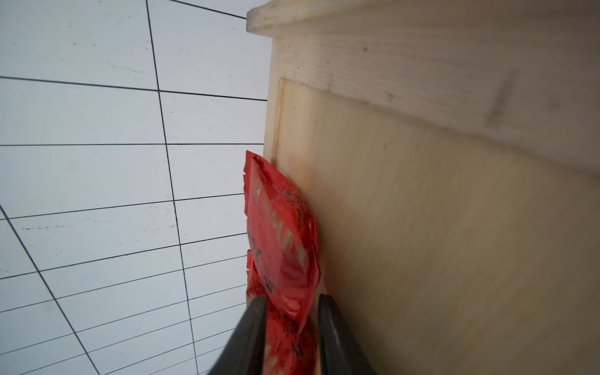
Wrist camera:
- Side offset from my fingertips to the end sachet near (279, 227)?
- left 0.6 cm
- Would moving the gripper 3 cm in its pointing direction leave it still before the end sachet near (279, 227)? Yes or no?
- no
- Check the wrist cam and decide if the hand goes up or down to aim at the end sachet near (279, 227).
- up
